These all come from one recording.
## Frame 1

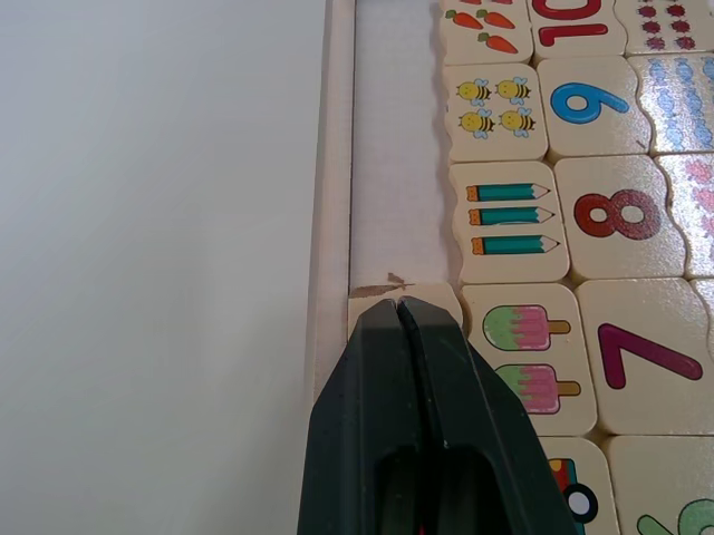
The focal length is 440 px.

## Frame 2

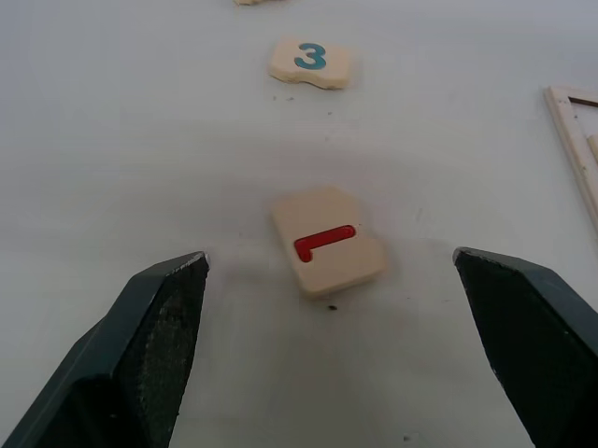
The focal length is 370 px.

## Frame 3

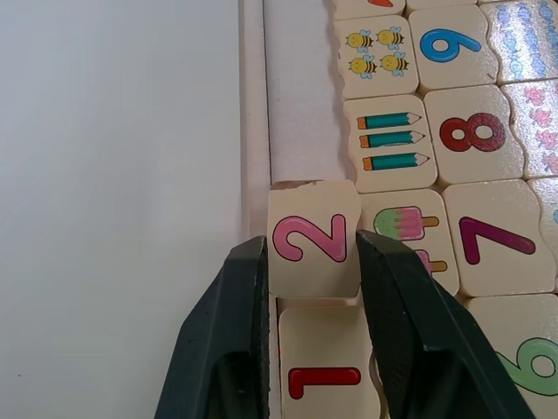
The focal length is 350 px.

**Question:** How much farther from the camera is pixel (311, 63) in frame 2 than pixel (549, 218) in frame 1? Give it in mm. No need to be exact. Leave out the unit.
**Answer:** 51

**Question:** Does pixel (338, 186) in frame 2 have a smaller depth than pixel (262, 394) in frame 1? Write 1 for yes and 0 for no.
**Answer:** 0

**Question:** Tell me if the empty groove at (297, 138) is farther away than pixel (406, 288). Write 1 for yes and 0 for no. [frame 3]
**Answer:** 1

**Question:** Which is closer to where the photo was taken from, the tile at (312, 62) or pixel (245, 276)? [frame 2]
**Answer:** pixel (245, 276)

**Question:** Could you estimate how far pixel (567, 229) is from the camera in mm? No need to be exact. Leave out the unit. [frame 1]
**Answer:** 110

